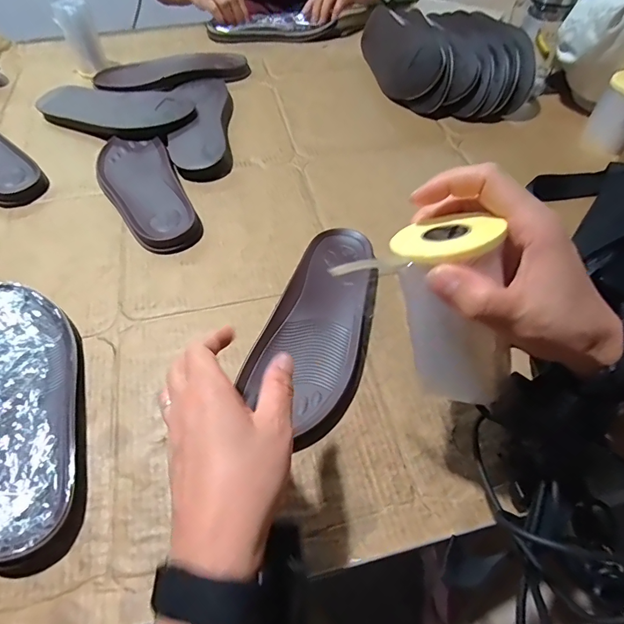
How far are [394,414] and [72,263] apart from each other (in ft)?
1.29

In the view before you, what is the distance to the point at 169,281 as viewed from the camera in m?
0.46

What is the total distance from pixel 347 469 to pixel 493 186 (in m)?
0.24

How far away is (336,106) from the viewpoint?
2.225 feet

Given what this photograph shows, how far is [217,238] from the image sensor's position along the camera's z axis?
50.1cm

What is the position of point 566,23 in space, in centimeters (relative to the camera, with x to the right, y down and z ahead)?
(37.3, -42.3, 61.5)

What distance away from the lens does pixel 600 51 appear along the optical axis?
0.59 metres

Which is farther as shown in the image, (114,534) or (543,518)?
(114,534)

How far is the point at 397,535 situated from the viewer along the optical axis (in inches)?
12.53

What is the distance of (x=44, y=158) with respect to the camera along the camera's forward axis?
0.60 m

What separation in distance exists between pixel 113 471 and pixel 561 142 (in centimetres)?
73.0

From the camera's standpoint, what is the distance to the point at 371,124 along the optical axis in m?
0.64

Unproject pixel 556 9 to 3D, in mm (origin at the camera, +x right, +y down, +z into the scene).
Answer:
(358, -443, 616)

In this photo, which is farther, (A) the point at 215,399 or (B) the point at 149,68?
(B) the point at 149,68

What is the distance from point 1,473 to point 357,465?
276mm

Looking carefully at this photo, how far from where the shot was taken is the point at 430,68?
629 millimetres

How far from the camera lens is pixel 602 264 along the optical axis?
383 mm

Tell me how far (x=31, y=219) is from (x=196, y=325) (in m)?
0.29

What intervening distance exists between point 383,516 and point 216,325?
234 millimetres

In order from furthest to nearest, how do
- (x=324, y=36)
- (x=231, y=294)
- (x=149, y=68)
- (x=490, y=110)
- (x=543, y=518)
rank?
(x=324, y=36) > (x=149, y=68) > (x=490, y=110) > (x=231, y=294) > (x=543, y=518)

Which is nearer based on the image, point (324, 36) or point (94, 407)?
point (94, 407)

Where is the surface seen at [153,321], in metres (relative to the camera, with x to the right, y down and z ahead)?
(-0.161, 0.010, 0.424)

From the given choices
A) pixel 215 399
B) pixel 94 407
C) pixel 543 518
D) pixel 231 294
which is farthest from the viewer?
pixel 231 294
